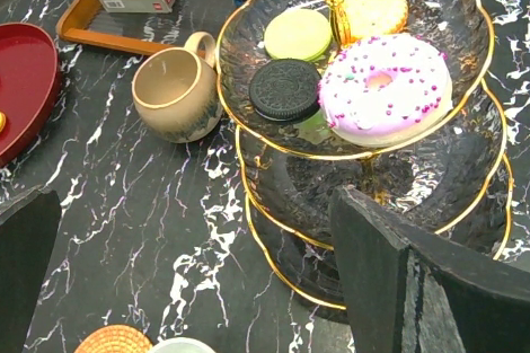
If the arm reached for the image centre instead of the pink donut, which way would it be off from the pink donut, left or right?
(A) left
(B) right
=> A
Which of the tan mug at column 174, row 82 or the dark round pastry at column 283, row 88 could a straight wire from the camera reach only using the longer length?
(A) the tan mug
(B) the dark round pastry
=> A
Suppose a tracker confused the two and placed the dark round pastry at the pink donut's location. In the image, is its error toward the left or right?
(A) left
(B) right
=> B
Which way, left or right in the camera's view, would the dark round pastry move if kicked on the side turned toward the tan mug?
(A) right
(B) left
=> A
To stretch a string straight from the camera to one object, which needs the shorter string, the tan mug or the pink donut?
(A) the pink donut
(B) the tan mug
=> A
